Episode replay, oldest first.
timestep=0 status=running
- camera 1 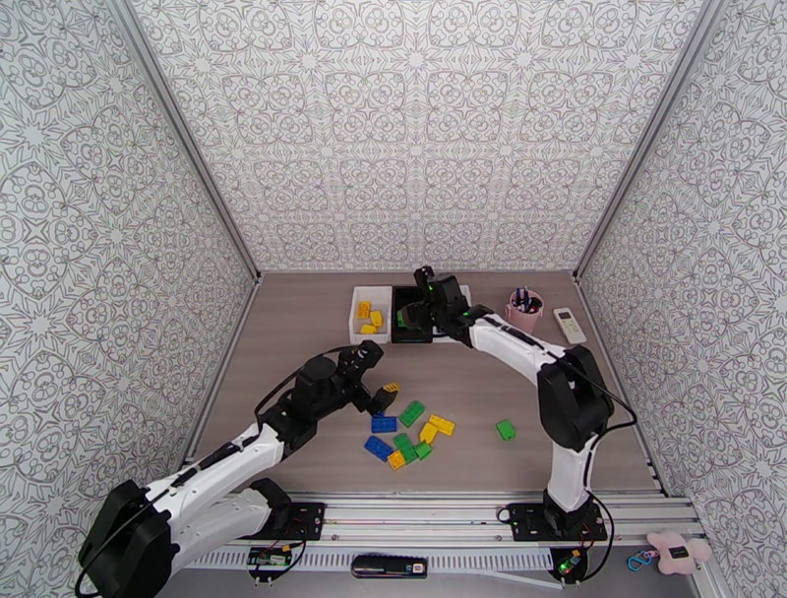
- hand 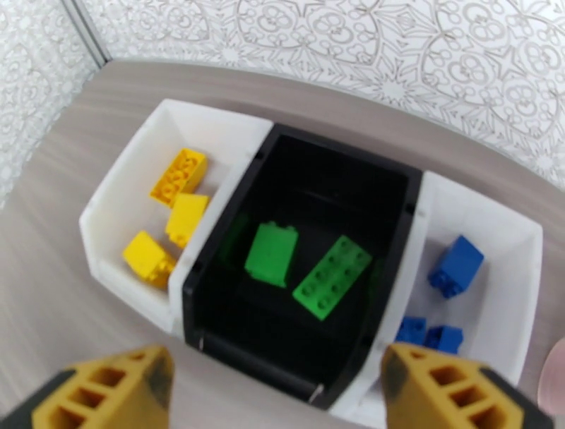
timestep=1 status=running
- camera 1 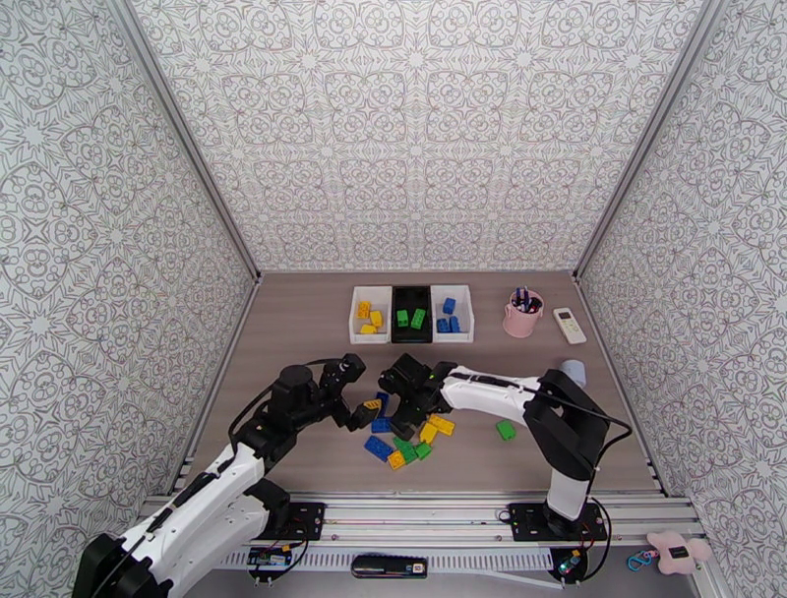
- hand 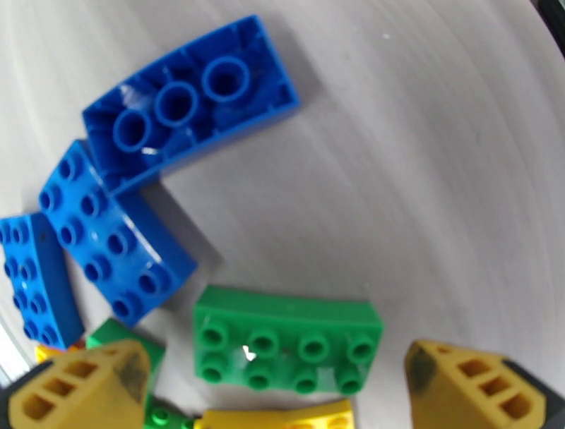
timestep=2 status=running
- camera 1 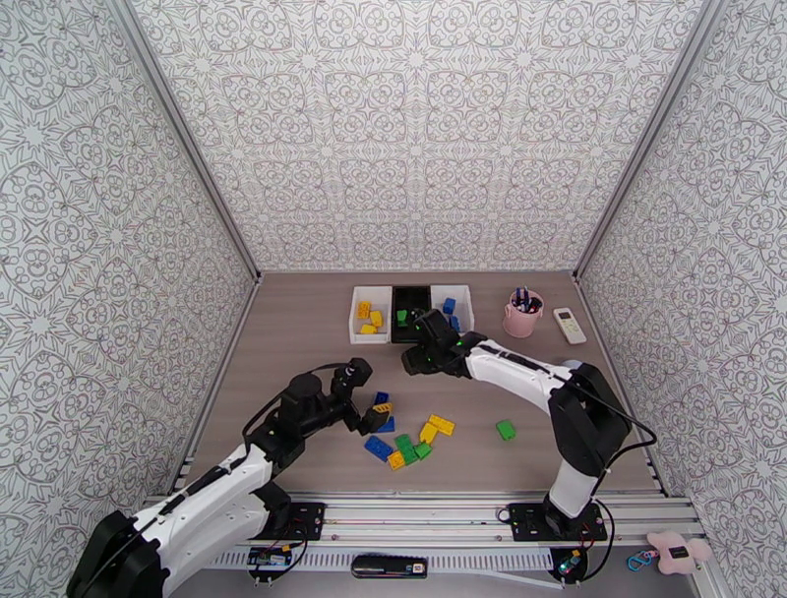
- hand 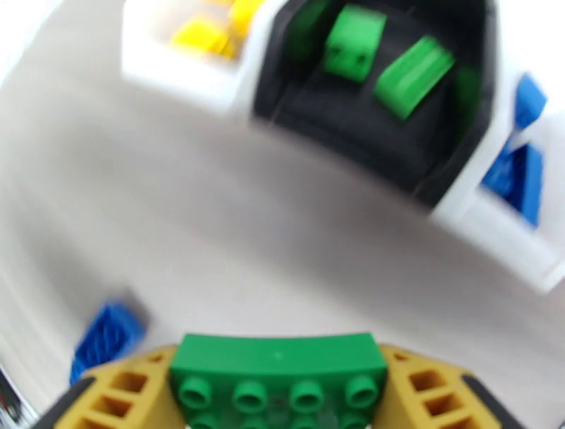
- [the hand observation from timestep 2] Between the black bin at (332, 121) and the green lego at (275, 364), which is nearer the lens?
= green lego
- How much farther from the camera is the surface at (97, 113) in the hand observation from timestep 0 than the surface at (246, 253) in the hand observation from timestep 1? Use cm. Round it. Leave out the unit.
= 29
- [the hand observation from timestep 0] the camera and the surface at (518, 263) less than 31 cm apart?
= Yes.
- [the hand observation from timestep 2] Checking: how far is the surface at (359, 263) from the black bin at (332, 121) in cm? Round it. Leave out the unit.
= 9
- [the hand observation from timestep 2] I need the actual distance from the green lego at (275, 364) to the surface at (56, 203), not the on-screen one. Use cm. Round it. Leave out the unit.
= 25
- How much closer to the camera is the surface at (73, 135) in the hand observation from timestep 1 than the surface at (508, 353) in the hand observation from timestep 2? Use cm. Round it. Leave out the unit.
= 6
